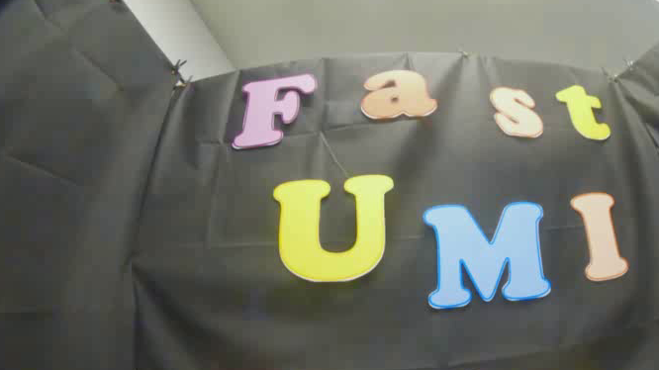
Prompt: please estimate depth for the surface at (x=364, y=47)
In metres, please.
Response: Approximately 2.472 m

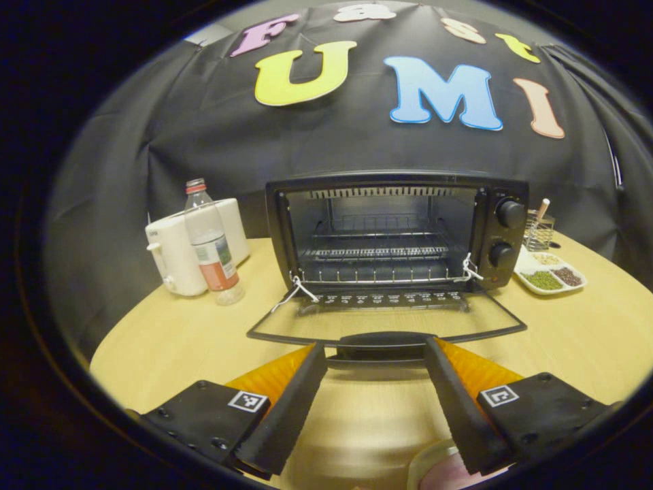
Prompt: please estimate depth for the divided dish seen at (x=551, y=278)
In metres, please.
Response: Approximately 0.234 m

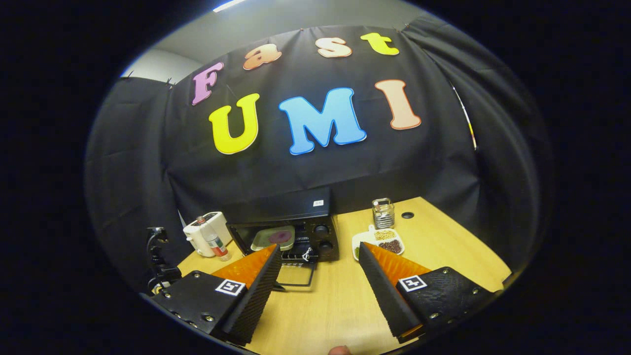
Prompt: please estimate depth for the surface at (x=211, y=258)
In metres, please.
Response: Approximately 0.469 m

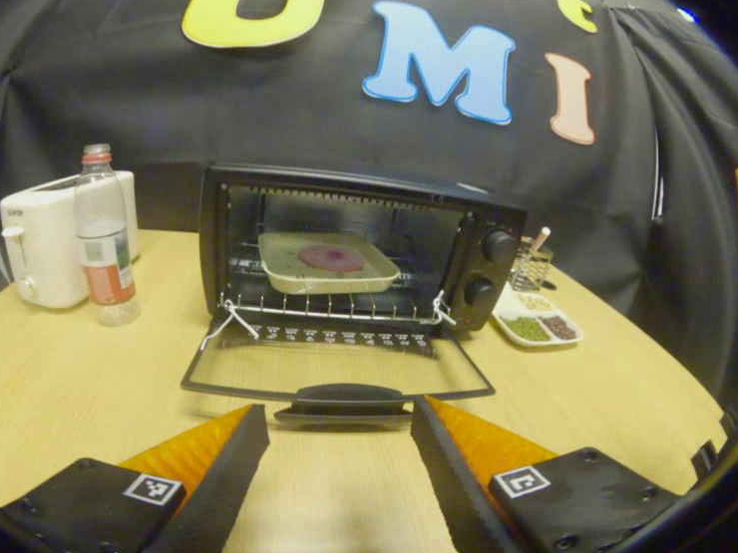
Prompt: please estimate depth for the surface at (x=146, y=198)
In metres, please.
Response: Approximately 0.550 m

